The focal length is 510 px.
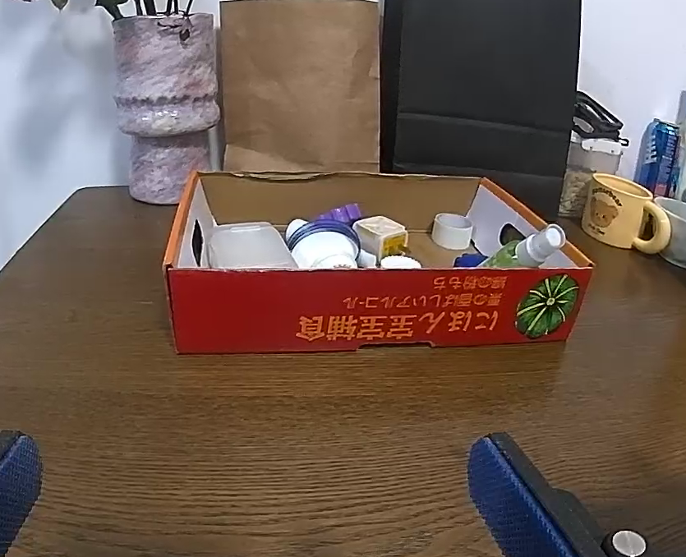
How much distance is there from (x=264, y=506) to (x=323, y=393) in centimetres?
9.9

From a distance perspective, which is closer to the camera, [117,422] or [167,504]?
[167,504]

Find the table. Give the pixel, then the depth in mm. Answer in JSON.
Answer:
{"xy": [257, 423], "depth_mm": 292}

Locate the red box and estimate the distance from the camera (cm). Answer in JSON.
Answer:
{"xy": [372, 320], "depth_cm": 35.4}

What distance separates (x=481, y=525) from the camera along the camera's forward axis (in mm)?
239

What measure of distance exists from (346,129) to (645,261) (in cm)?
43.4

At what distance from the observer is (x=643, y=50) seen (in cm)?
69.0

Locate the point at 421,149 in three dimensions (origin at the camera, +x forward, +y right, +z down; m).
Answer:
(0.611, 0.100, -0.159)

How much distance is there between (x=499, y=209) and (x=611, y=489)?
12.88 inches

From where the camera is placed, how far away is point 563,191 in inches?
26.73

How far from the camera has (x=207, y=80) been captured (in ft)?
1.819

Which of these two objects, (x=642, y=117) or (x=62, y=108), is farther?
(x=642, y=117)

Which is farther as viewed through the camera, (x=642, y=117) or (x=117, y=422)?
(x=642, y=117)

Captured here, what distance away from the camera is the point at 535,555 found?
7.8 centimetres

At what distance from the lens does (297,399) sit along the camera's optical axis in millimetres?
316

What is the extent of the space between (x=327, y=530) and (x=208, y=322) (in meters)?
0.162

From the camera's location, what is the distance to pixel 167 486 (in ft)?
0.788

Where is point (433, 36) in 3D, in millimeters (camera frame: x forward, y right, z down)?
(554, 118, -288)

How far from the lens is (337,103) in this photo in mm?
611

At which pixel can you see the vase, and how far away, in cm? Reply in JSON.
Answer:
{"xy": [167, 103], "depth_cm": 52.8}
